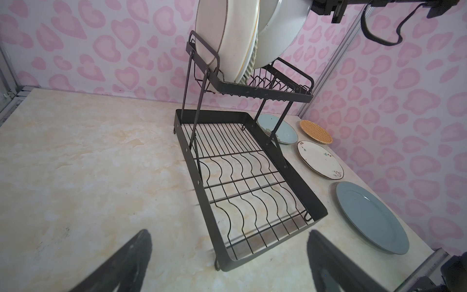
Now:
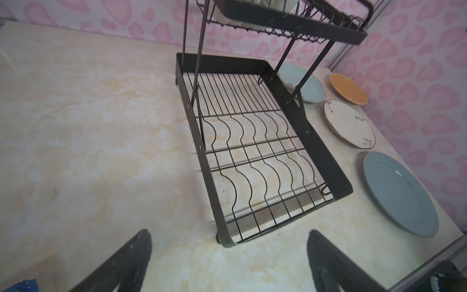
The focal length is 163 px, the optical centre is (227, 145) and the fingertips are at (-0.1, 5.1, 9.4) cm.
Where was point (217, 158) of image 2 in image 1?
[211, 192]
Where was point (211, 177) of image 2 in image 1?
[210, 207]
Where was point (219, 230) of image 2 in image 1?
[218, 255]
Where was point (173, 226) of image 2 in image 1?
[175, 256]
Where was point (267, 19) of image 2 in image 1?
[244, 91]
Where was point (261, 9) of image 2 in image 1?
[240, 86]
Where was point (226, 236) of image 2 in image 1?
[225, 257]
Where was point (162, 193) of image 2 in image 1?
[164, 226]
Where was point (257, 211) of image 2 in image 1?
[249, 237]
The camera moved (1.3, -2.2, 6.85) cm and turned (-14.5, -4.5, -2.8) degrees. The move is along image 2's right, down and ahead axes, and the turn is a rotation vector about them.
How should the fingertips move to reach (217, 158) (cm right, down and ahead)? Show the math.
In image 1: (211, 192)
Lens distortion: small
With the camera's turn undone = (211, 192) rotated by (14.5, 4.5, 2.8) degrees = (223, 149)
Parallax in y = 149 - 158 = -9 px, too small to triangulate
Depth by eye ~ 34.8 cm
Right of the camera ~ -2.2 cm
Down from the camera ~ 2.5 cm
Offset = (right, down, depth) - fingertips = (-2.2, 2.5, 34.8) - (-0.1, 5.1, 9.4) = (-2.1, -2.6, 25.4) cm
Between the fingers? no
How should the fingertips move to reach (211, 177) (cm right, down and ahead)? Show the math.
In image 1: (210, 207)
Lens distortion: small, but non-square pixels can throw off triangulation
Depth by eye ~ 25.3 cm
Right of the camera ~ -2.5 cm
Down from the camera ~ 4.5 cm
Offset = (right, down, depth) - fingertips = (-2.5, 4.5, 25.3) - (-0.1, 5.1, 9.4) = (-2.4, -0.6, 15.9) cm
Between the fingers? no
